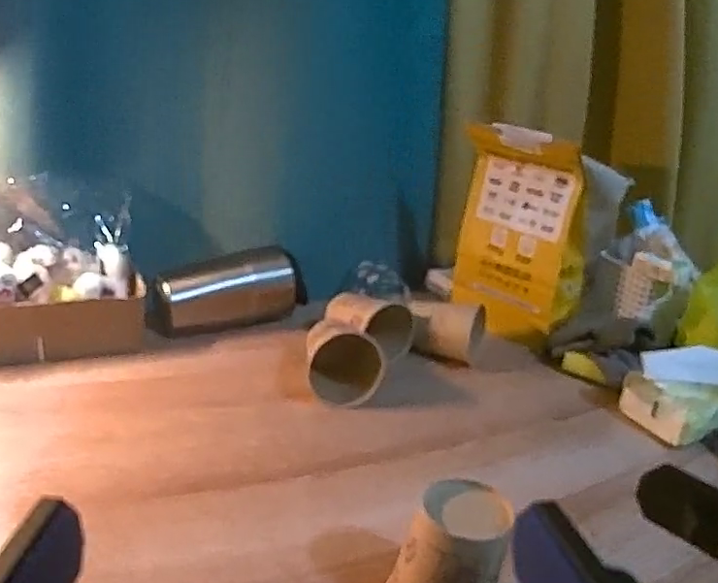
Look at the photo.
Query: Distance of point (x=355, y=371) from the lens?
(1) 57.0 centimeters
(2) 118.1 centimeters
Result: 1
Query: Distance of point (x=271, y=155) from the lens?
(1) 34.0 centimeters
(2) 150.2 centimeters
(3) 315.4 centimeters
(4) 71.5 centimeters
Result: 4
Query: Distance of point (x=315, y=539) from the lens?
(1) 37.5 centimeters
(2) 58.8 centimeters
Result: 1
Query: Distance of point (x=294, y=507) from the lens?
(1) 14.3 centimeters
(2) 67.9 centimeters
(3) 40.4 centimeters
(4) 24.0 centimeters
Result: 3
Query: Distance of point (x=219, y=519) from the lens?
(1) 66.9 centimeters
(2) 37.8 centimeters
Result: 2
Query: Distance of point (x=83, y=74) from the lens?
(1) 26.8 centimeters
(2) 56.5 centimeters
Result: 2
